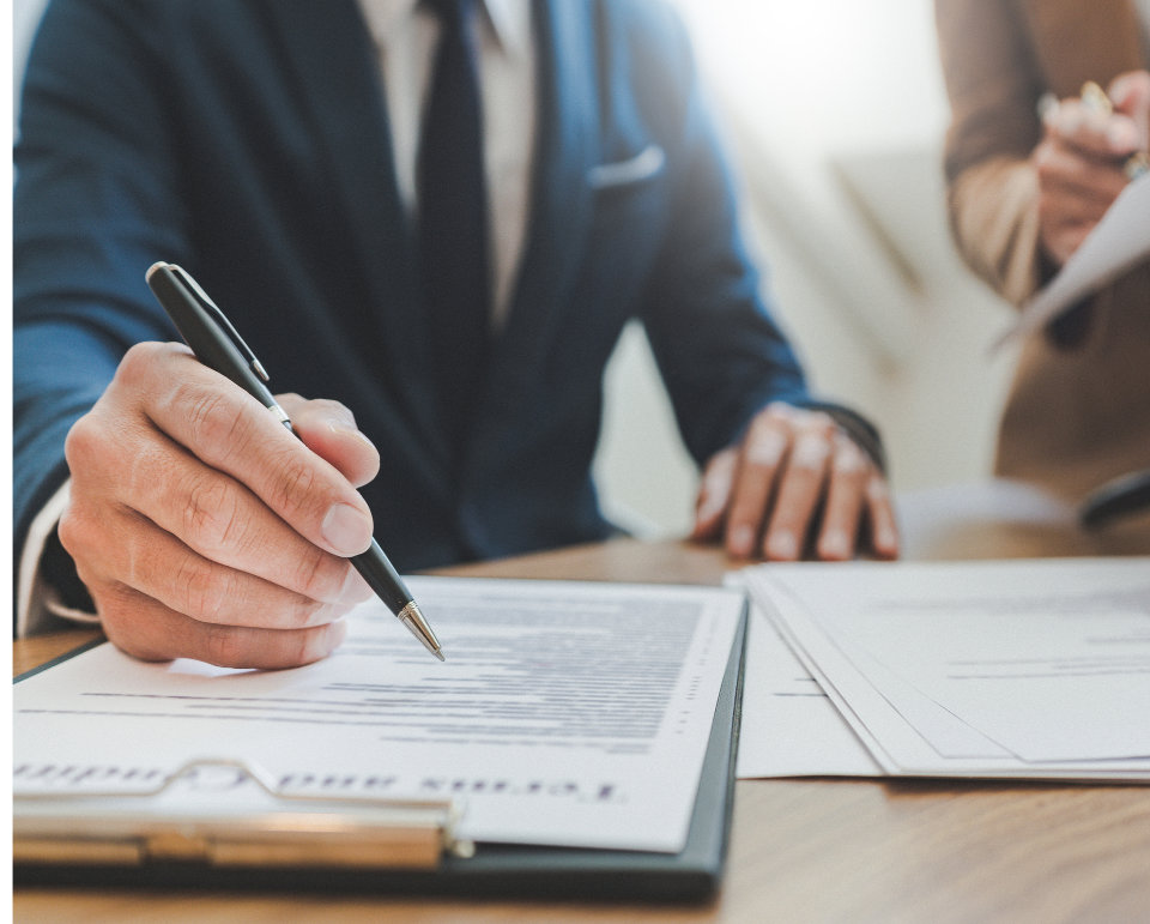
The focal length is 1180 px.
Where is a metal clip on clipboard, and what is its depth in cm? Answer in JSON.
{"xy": [231, 823], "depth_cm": 25.4}
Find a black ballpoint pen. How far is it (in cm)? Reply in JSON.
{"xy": [252, 378], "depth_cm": 37.7}
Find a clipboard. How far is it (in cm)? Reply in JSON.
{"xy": [373, 838], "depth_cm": 25.2}
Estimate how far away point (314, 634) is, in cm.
37.6
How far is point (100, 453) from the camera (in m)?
0.37
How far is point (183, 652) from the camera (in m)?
0.37
